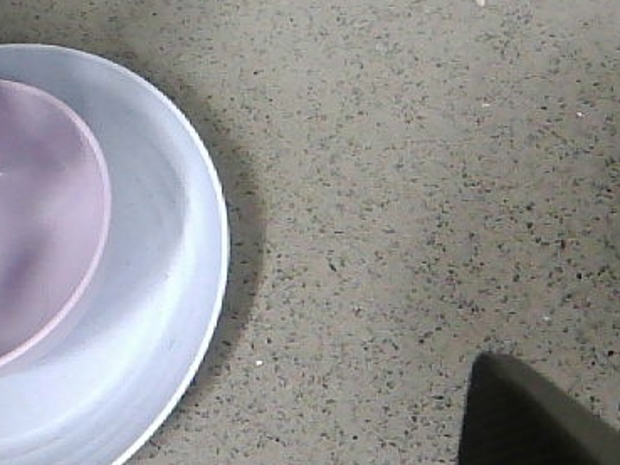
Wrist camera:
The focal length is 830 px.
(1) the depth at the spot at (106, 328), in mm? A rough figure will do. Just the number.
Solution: 355
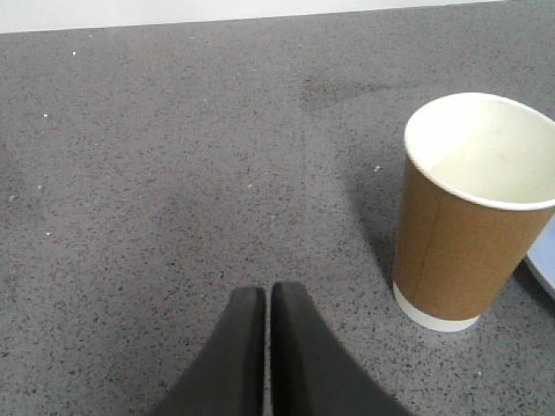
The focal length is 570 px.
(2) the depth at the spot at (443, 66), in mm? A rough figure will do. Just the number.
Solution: 586
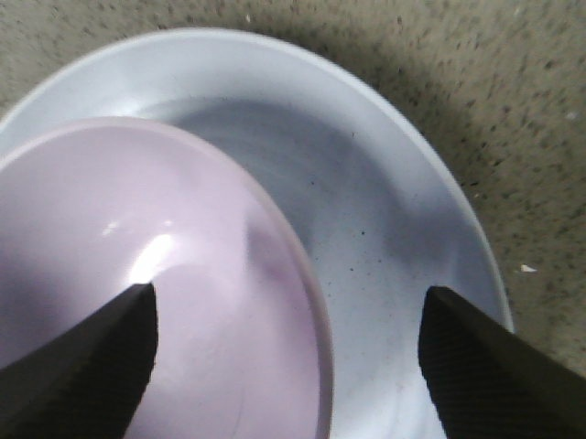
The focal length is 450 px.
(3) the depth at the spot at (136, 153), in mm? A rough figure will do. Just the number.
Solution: 138
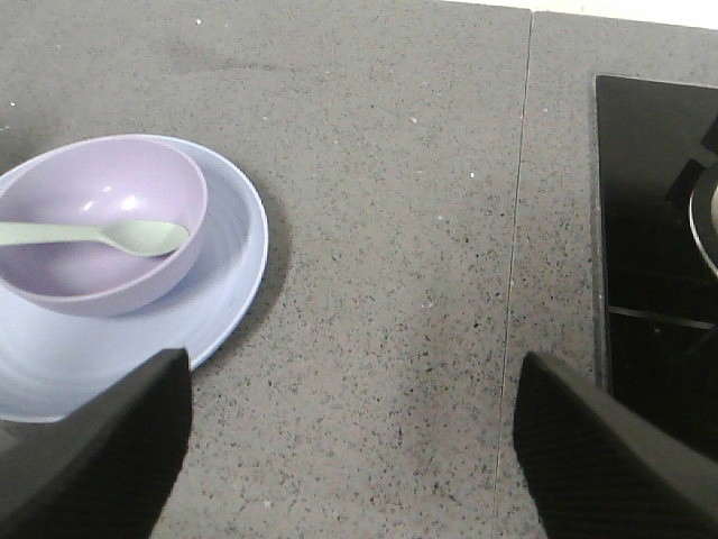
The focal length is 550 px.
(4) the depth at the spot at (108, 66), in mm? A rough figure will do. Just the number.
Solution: 547
